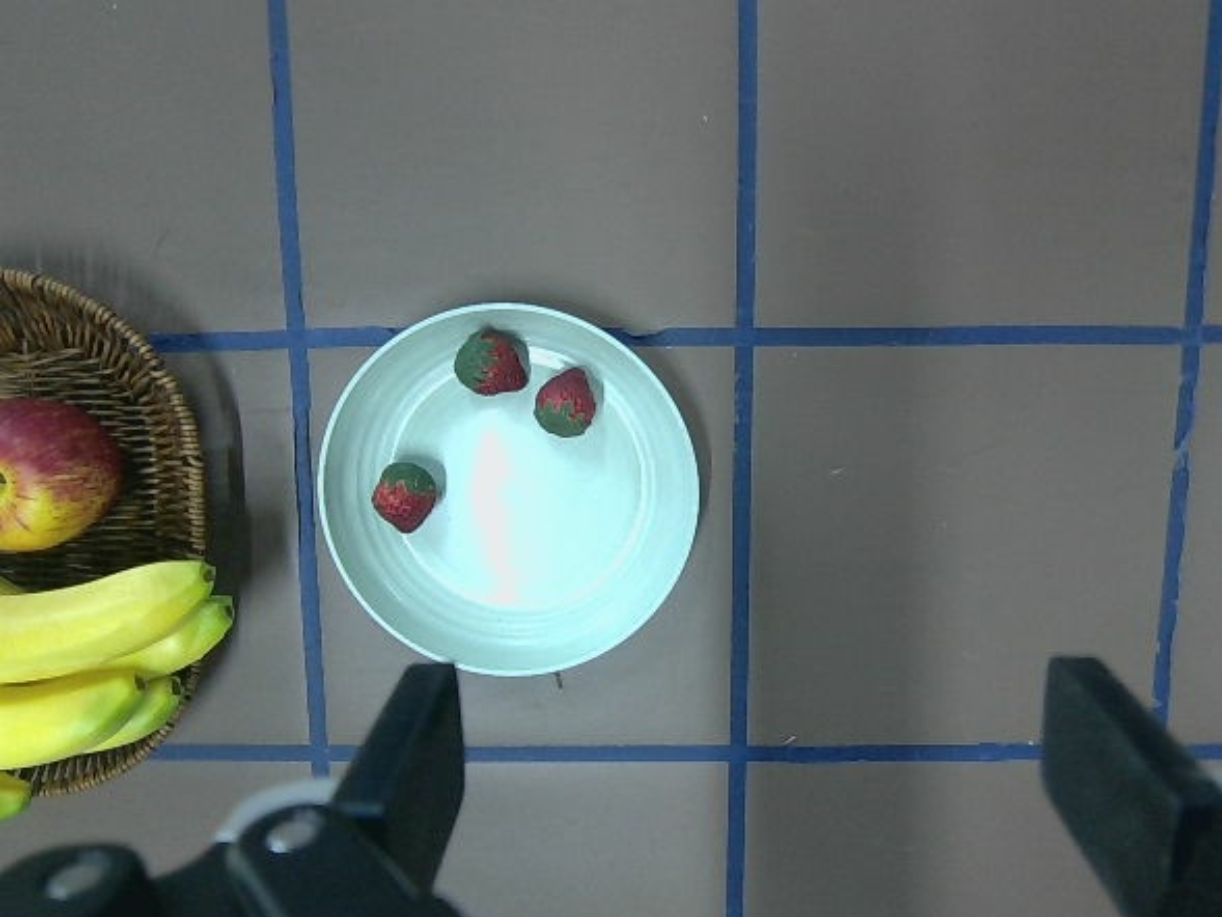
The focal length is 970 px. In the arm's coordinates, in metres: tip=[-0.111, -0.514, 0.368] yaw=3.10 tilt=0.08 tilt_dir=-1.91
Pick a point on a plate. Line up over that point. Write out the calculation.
Plate: at (550, 550)
Where the gripper would land: (702, 427)
Offset right in the image ≈ -0.084 m
Offset up in the image ≈ -0.065 m
Image right, in the arm's axes = (cos(yaw), sin(yaw)) = (cos(3.10), sin(3.10)) = (-0.999, 0.042)
Image up, in the arm's axes = (-sin(yaw), cos(yaw)) = (-0.042, -0.999)
Move = offset right × image right + offset up × image up = -0.084 × (-0.999, 0.042) + (-0.065) × (-0.042, -0.999) = (0.087, 0.061) m
New position = tip + move = (-0.111, -0.514) + (0.087, 0.061) = (-0.024, -0.453) m
Length of the move = √(0.087² + 0.061²) = 0.106 m
Lined up before moving (within 0.02 m)? 0.106 ≥ 0.02, so no
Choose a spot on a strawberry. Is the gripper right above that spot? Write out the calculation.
Strawberry: at (565, 401)
Where the gripper would land: (702, 427)
Offset right in the image ≈ -0.070 m
Offset up in the image ≈ 0.019 m
Image right, in the arm's axes = (cos(yaw), sin(yaw)) = (cos(3.10), sin(3.10)) = (-0.999, 0.042)
Image up, in the arm's axes = (-sin(yaw), cos(yaw)) = (-0.042, -0.999)
Move = offset right × image right + offset up × image up = -0.070 × (-0.999, 0.042) + 0.019 × (-0.042, -0.999) = (0.069, -0.022) m
New position = tip + move = (-0.111, -0.514) + (0.069, -0.022) = (-0.042, -0.536) m
Length of the move = √(0.069² + (-0.022)²) = 0.072 m
Lined up (within 0.02 m)? 0.072 ≥ 0.02, so no
